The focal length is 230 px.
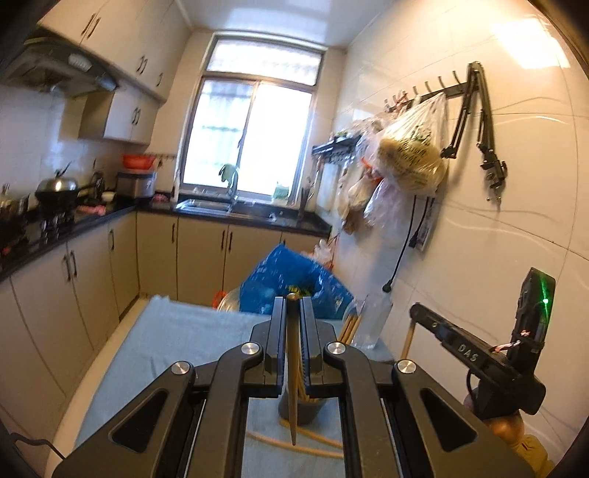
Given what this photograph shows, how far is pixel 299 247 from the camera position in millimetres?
1590

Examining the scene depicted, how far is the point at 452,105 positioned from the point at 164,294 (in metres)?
2.060

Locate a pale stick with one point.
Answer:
(408,340)

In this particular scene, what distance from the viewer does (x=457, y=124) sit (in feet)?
1.526

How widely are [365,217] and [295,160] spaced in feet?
4.628

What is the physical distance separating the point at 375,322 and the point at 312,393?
1.780ft

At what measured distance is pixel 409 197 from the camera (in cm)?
71.8

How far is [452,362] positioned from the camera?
439mm

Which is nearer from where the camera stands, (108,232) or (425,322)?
(425,322)

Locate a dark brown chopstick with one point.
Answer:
(293, 368)

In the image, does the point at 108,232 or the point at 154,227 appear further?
the point at 154,227

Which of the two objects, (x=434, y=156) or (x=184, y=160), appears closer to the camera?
(x=434, y=156)

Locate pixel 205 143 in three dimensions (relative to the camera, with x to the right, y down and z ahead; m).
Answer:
(-0.831, -0.955, 1.873)

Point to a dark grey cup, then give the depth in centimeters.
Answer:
(313, 412), 30.6 centimeters

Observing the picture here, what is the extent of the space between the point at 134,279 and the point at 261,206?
1.169 m

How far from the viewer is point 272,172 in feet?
6.622

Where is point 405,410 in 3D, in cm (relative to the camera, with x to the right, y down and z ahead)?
(3.5, 5.1, 4.9)

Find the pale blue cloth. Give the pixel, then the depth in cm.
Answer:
[177,338], 45.5 cm

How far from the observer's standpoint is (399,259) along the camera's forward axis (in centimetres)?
75.9

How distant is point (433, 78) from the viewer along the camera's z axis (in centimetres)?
55.5

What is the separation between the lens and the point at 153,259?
1.458m
